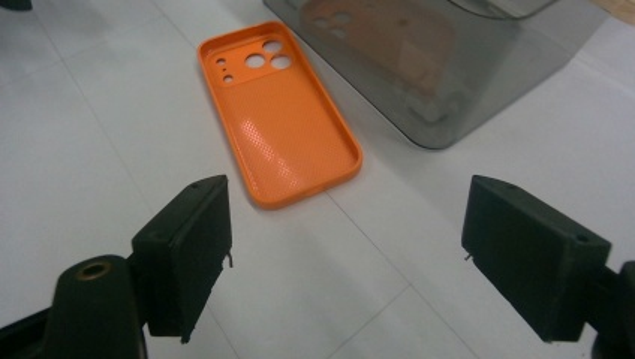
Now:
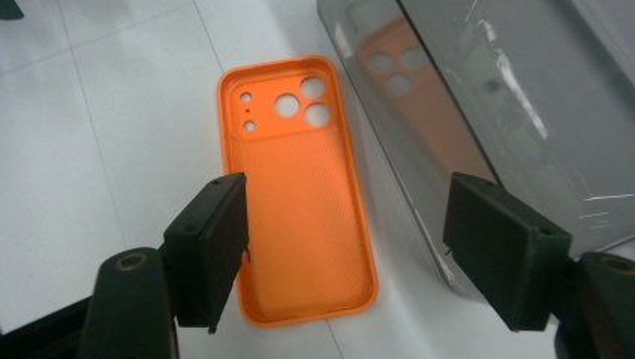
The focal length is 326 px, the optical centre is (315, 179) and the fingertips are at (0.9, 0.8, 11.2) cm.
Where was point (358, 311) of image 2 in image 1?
[350, 179]
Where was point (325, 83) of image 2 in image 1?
[282, 41]
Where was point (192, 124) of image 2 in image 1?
[180, 88]
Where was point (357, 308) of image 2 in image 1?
[348, 177]
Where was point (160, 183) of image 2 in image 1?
[159, 132]
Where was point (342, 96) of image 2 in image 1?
[298, 45]
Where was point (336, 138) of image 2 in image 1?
[300, 71]
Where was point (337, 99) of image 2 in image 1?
[295, 47]
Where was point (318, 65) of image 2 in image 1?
[274, 29]
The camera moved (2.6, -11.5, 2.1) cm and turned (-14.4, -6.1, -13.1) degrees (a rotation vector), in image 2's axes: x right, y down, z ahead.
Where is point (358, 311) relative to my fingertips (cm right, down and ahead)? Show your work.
In image 1: (350, 179)
Lens distortion: small
Without the rotation = (350, 179) rotated by (14.4, 6.1, 13.1) degrees = (396, 108)
Disparity in y = 108 - 311 = -203 px
Pixels from centre = 108 - 179 = -71 px
Depth = (focal length * move down - pixels from centre * move ahead) / disparity = (326 * (-11.5) - (-71) * 2.1) / (-203) = (-3749 - (-149.1)) / (-203) = -3599.9 / (-203) = 17.7 cm
Right of the camera = (x - centre x) * depth / focal length = (358 - 315) * 17.7 / 326 = 2.3 cm
Down from the camera = (y - centre y) * depth / focal length = (311 - 179) * 17.7 / 326 = 7.2 cm
Offset = (right, down, depth) - fingertips = (2.3, 7.2, 17.7) - (0.9, 0.8, 11.2) = (1.4, 6.4, 6.5) cm
Is that point where the fingertips would close? no
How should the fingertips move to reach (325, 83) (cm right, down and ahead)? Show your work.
In image 1: (282, 41)
Lens distortion: small
Without the rotation = (282, 41) rotated by (14.4, 6.1, 13.1) degrees = (362, -70)
Disparity in y = -70 - 83 = -153 px
Pixels from centre = -70 - 179 = -249 px
Depth = (focal length * move down - pixels from centre * move ahead) / disparity = (326 * (-11.5) - (-249) * 2.1) / (-153) = (-3749 - (-522.9)) / (-153) = -3226.1 / (-153) = 21.1 cm
Right of the camera = (x - centre x) * depth / focal length = (325 - 315) * 21.1 / 326 = 0.6 cm
Down from the camera = (y - centre y) * depth / focal length = (83 - 179) * 21.1 / 326 = -6.2 cm
Offset = (right, down, depth) - fingertips = (0.6, -6.2, 21.1) - (0.9, 0.8, 11.2) = (-0.3, -7.0, 9.9) cm
Is that point where the fingertips would close? no
